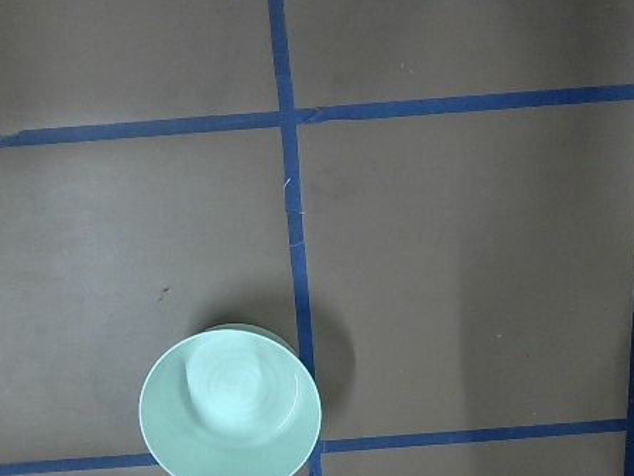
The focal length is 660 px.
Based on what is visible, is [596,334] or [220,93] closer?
[220,93]

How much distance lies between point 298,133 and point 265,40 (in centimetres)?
6.1

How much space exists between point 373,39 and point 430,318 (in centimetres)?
19.2

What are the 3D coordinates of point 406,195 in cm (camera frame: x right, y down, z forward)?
(6.0, -2.8, 44.1)

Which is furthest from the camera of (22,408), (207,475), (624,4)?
(22,408)

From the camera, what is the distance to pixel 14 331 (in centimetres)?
46.6

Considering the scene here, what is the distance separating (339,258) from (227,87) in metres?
0.134

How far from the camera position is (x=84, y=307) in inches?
18.17

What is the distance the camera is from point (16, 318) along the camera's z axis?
464 millimetres

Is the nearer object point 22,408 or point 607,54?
point 607,54

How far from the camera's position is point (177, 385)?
18.24 inches

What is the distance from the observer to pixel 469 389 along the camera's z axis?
0.471m

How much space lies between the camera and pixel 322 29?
1.373 feet

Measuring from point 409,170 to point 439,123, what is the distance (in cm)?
3.6

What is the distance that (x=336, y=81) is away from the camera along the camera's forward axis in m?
0.425

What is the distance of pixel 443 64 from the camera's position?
0.422 meters

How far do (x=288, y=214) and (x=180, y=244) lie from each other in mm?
77

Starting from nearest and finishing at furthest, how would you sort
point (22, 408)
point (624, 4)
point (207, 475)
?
point (624, 4) < point (207, 475) < point (22, 408)

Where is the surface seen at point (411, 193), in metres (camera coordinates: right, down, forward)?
(0.063, -0.030, 0.440)

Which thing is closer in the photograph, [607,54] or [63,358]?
[607,54]

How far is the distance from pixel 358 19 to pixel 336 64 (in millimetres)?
31

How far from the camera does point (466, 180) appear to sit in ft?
1.436

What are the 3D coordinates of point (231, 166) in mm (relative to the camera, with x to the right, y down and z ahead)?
(-56, -47, 438)
